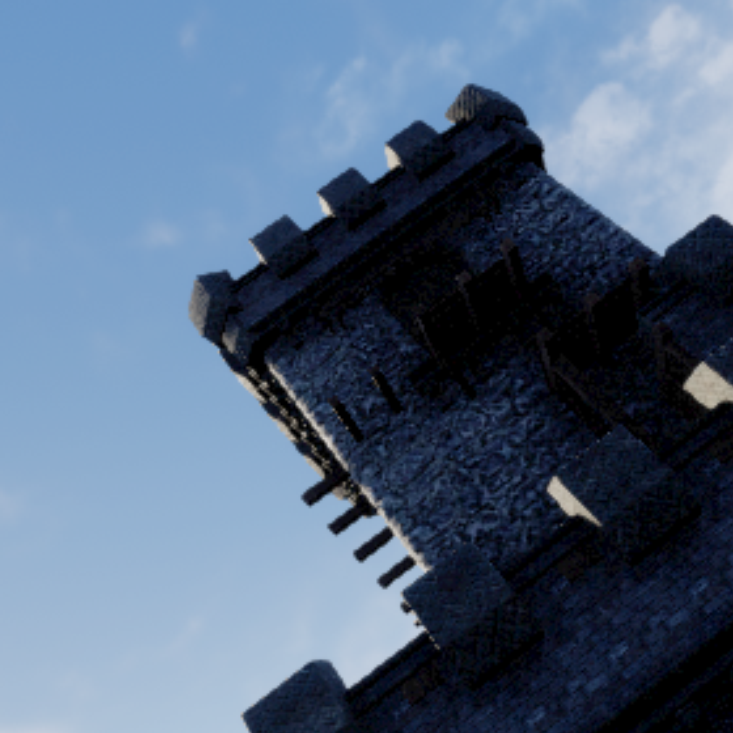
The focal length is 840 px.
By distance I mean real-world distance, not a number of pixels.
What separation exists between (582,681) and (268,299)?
16582mm

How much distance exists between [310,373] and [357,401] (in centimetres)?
192

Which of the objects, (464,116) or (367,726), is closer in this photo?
(367,726)

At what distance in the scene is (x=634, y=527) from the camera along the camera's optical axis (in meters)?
11.8

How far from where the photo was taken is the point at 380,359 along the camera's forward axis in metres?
23.0

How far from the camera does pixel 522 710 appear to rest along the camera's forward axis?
11172 mm

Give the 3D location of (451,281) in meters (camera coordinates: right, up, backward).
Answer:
(2.61, 2.34, -24.99)

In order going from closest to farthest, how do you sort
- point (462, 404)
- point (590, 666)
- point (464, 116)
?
point (590, 666) → point (462, 404) → point (464, 116)

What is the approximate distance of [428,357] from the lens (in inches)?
859

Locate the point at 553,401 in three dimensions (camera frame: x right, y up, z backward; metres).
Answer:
(4.65, -0.93, -20.22)

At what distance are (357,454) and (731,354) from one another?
10.7 meters

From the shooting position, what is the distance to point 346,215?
1013 inches

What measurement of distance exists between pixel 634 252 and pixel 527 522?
26.8ft

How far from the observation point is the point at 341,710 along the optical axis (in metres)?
11.6

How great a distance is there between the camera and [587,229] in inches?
914

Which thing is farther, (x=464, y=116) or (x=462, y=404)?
(x=464, y=116)

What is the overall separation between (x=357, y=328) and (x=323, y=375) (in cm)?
171

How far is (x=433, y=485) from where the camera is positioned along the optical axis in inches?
788

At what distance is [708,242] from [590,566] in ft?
29.6

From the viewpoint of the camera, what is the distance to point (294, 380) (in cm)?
2375

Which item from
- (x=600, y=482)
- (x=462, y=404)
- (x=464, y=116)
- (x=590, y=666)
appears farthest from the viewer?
(x=464, y=116)

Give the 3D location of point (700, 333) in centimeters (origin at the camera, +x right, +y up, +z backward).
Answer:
(703, 64, -1717)
